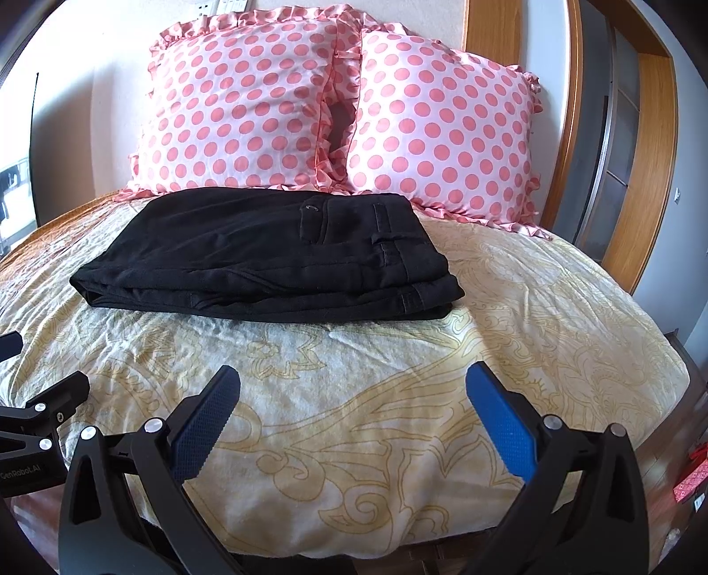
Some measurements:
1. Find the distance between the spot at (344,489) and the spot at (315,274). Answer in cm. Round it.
It comes to 14 cm.
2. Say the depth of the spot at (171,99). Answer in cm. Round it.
It's about 39 cm away.
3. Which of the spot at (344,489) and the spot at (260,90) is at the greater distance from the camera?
Farther: the spot at (260,90)
